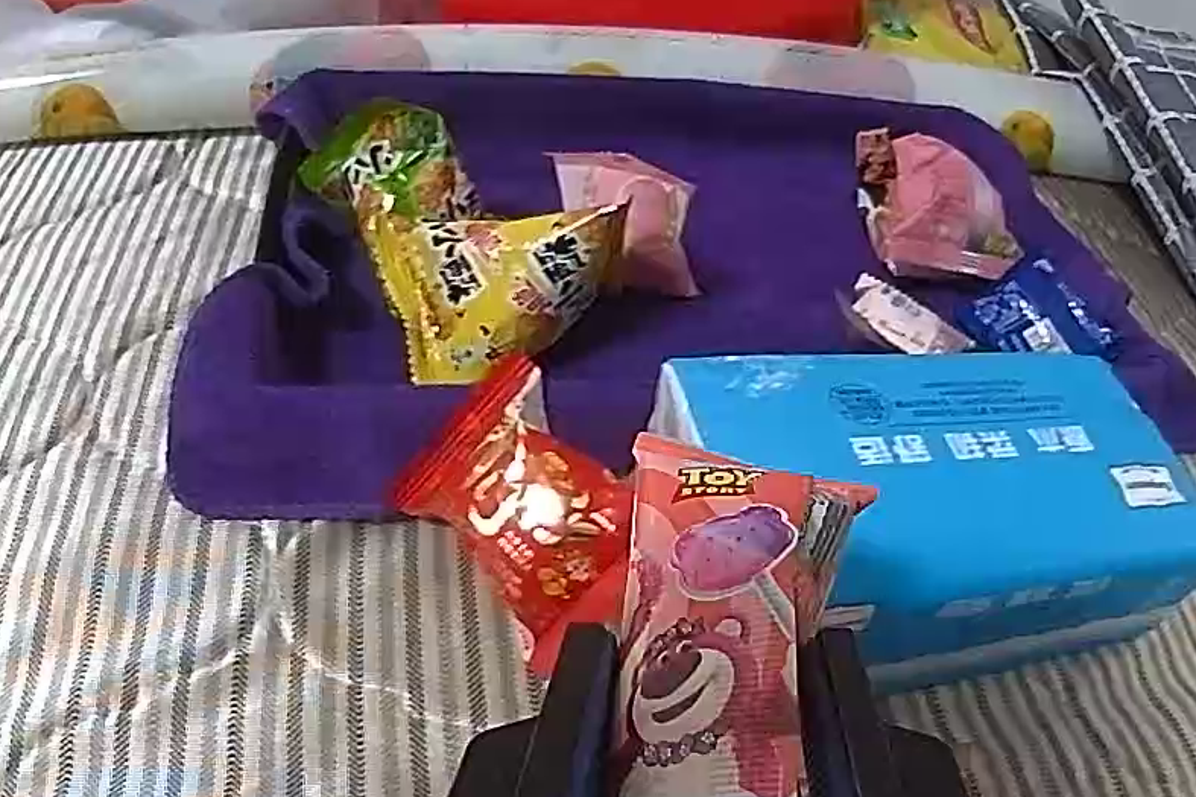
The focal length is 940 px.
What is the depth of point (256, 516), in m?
0.249
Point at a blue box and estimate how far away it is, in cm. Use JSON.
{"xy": [1034, 523], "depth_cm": 23.2}
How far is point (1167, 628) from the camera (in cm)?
29.3
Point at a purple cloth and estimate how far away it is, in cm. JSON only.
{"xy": [298, 414], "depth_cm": 23.8}
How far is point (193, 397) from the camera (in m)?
0.238
